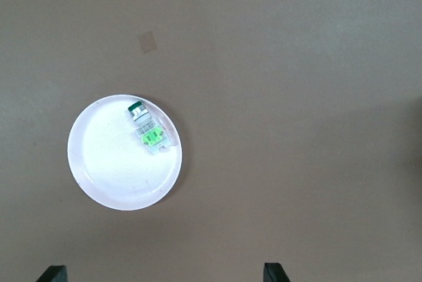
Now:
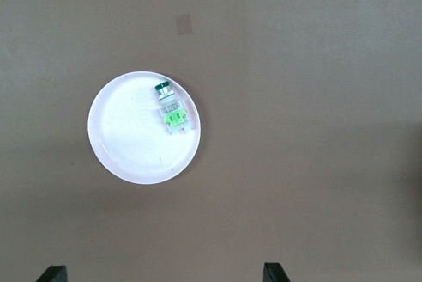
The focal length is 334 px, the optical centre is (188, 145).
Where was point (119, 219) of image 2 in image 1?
[116, 250]
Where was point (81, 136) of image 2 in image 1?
[65, 170]
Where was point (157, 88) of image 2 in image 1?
[130, 109]
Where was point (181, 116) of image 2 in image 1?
[158, 134]
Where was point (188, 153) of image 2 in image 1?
[173, 171]
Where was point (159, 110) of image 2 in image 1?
[136, 131]
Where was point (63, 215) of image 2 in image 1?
[59, 253]
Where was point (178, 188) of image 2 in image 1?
[171, 209]
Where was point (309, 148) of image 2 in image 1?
[298, 146]
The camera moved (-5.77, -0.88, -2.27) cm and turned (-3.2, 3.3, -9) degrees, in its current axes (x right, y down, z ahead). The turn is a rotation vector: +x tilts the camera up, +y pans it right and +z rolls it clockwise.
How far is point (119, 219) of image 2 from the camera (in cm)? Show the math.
Same point in image 1: (116, 250)
Lens distortion: small
With the camera's turn undone = (116, 250) rotated by (3.2, -3.3, 9) degrees = (83, 217)
Disparity in x = 83 - 119 = -36 px
Pixels from centre = 83 - 188 = -105 px
Depth = (focal length * move right - pixels from centre * move ahead) / disparity = (334 * (-5.77) - (-105) * (-2.27)) / (-36) = (-1927.18 - 238.35) / (-36) = -2165.53 / (-36) = 60.2 cm
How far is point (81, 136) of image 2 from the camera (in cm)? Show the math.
Same point in image 1: (65, 170)
Lens distortion: small
With the camera's turn undone = (65, 170) rotated by (3.2, -3.3, 9) degrees = (42, 130)
Disparity in x = 42 - 81 = -39 px
Pixels from centre = 42 - 188 = -146 px
Depth = (focal length * move right - pixels from centre * move ahead) / disparity = (334 * (-5.77) - (-146) * (-2.27)) / (-39) = (-1927.18 - 331.42) / (-39) = -2258.6 / (-39) = 57.9 cm
